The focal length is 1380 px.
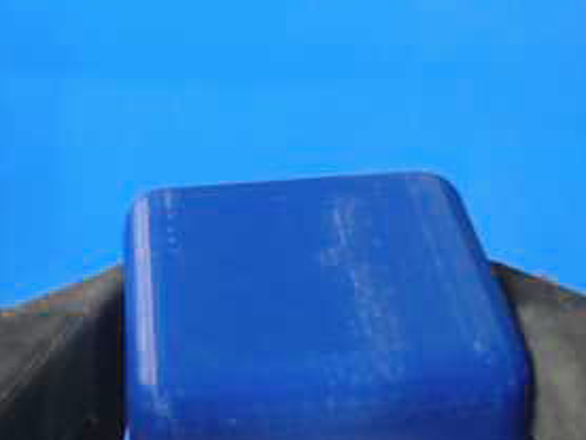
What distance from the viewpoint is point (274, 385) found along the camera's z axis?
0.109 m

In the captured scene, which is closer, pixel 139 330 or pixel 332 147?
pixel 139 330

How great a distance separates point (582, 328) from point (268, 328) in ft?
0.092

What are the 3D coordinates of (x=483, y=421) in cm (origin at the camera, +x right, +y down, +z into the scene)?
(1.5, 1.6, 11.2)

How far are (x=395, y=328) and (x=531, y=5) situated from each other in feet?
1.558

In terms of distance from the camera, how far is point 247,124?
53.0 cm

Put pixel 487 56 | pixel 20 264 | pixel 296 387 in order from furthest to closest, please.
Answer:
pixel 487 56, pixel 20 264, pixel 296 387

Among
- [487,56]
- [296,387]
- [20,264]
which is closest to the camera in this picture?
[296,387]

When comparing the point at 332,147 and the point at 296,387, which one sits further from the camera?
the point at 332,147

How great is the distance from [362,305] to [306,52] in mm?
439

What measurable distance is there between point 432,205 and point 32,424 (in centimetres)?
4.6

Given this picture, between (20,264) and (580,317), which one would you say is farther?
(20,264)

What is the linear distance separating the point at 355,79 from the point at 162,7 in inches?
3.29

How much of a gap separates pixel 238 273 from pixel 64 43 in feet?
1.424

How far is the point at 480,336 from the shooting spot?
0.114 m

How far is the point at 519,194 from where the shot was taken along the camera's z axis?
523 millimetres

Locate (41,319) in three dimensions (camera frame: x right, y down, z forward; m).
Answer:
(-0.023, 0.009, 0.128)

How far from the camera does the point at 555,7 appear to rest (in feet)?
1.870

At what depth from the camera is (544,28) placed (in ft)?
1.851

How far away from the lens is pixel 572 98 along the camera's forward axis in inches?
21.56

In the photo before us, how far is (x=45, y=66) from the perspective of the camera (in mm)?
536

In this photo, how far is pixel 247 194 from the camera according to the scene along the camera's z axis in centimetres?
13.7

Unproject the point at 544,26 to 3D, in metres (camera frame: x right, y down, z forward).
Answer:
(0.103, -0.079, 0.565)
